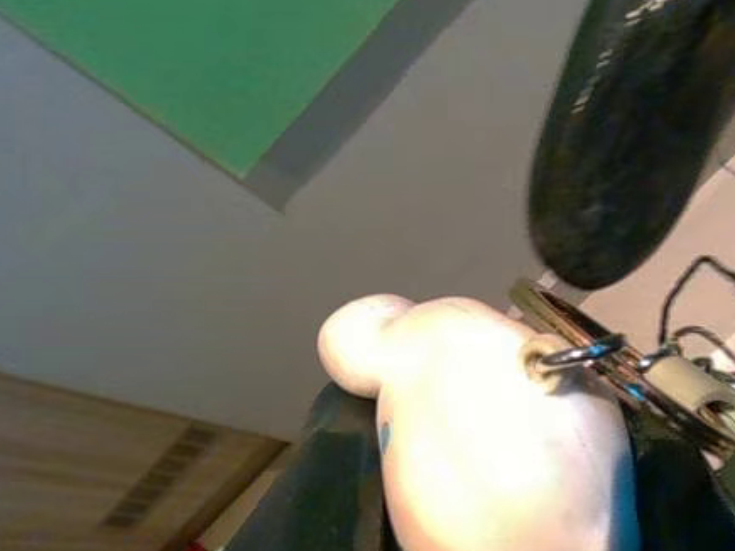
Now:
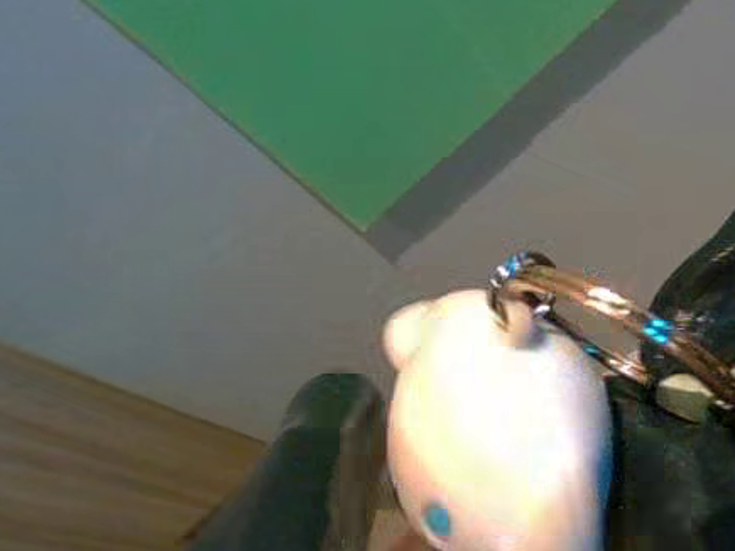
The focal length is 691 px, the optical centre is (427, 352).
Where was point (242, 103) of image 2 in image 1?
[84, 47]
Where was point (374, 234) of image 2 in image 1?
[254, 181]
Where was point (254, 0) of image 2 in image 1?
out of view
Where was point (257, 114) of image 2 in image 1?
[103, 57]
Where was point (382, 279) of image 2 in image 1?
[271, 229]
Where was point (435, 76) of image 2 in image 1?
[294, 4]
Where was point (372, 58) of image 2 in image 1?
out of view
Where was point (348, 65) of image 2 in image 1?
out of view
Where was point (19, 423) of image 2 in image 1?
out of view
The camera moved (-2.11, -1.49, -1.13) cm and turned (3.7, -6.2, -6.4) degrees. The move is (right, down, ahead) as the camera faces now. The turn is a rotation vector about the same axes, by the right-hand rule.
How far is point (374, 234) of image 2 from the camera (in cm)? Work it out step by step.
Same point in image 1: (254, 181)
Lens distortion: small
With the camera's turn undone = (254, 181) rotated by (-3.7, 6.2, 6.4) degrees = (350, 217)
Disparity in x = 350 - 374 = -24 px
Pixels from centre = 350 - 427 = -77 px
Depth = (focal length · move right - pixels from centre · move ahead) / disparity = (691 · (-2.11) - (-77) · (-1.13)) / (-24) = (-1458.01 - 87.01) / (-24) = -1545.02 / (-24) = 64.4 cm
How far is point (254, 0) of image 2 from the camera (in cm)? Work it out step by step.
Same point in image 1: out of view, so can't triangulate
Depth by eye ≈ 46.7 cm
